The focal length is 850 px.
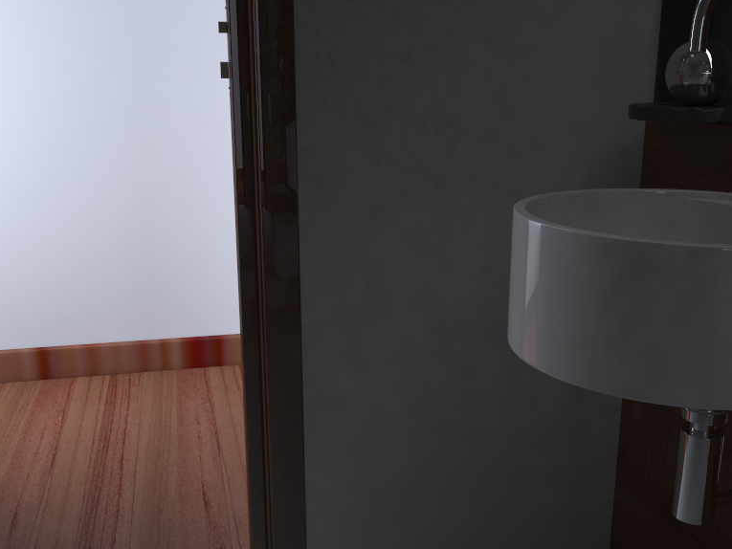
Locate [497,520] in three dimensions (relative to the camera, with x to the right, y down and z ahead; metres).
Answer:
(0.25, 0.47, 1.58)

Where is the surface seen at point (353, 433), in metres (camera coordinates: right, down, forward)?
(-0.02, 0.28, 1.47)

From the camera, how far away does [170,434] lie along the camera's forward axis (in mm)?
2456

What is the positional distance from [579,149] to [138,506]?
1342 mm

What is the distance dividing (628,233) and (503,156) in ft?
0.99

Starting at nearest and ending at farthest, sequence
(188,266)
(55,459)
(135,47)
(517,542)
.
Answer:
1. (517,542)
2. (55,459)
3. (135,47)
4. (188,266)

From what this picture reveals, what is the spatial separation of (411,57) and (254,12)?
25 centimetres

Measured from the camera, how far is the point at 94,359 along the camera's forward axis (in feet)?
9.56

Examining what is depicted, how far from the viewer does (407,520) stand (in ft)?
5.04

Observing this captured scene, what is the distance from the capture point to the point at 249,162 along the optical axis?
4.60ft

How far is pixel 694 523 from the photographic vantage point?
107cm

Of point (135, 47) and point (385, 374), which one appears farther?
point (135, 47)

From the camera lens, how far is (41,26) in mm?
2673

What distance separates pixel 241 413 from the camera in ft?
8.54

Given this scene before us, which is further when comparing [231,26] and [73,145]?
[73,145]

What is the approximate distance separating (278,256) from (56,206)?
1.68 m

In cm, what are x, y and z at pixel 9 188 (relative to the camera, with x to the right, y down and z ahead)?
(-113, -27, 276)

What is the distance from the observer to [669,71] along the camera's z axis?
127 cm

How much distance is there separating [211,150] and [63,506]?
50.4 inches

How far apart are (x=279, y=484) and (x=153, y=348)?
160cm

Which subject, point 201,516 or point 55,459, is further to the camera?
point 55,459

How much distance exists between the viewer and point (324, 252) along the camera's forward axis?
1.39 m

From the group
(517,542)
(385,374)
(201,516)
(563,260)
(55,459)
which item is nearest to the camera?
(563,260)
